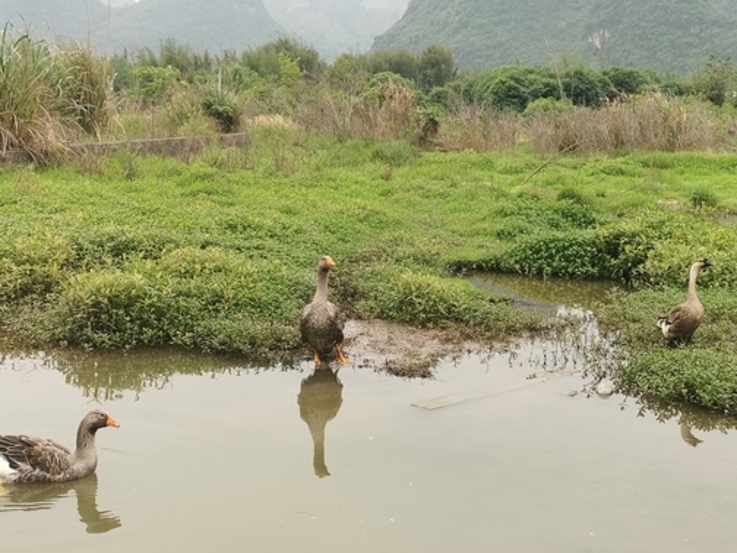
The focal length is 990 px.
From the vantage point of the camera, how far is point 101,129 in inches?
658

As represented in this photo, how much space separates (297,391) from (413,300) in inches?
79.0

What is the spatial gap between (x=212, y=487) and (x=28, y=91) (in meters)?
11.2

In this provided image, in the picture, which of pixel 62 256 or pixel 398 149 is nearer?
pixel 62 256

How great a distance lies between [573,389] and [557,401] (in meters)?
0.31

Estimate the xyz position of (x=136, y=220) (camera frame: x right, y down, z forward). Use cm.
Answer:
(-258, -63, 1109)

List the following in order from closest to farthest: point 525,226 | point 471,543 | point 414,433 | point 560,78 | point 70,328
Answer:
point 471,543, point 414,433, point 70,328, point 525,226, point 560,78

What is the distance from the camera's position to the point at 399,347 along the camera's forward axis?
8091mm

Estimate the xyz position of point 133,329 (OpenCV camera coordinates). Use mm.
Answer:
(-1841, 419, 7809)

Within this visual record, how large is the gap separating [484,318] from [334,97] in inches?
580

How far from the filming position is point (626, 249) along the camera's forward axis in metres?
10.6

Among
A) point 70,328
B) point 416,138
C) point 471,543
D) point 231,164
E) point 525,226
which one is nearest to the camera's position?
point 471,543

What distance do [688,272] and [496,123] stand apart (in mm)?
11981

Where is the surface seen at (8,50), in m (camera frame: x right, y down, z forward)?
(-5.34, -3.35, 14.77)

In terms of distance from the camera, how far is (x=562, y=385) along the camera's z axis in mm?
7267

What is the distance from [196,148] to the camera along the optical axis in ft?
57.5

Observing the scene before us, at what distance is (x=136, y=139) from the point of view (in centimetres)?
1664

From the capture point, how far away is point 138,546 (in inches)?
187

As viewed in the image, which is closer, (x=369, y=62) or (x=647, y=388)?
(x=647, y=388)

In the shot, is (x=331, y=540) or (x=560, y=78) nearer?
(x=331, y=540)

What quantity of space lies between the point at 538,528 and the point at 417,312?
3910mm

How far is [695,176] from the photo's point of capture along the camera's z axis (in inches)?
647

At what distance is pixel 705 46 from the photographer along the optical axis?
70.5 m
